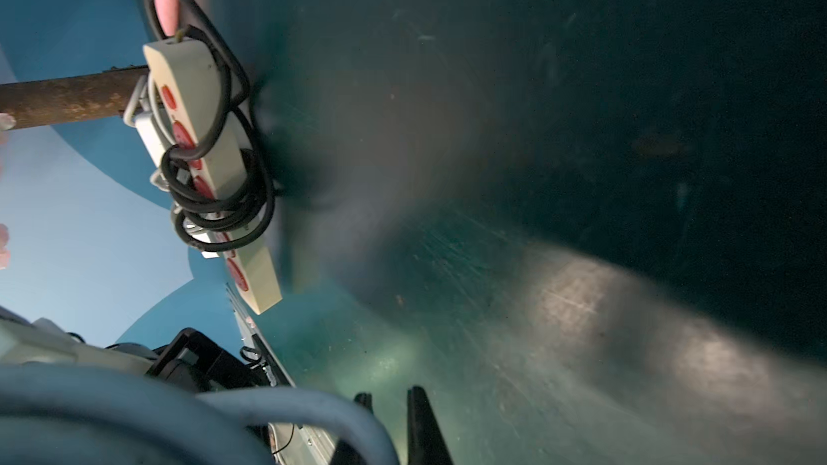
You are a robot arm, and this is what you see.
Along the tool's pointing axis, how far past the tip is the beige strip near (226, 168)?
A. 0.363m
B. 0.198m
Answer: B. 0.198m
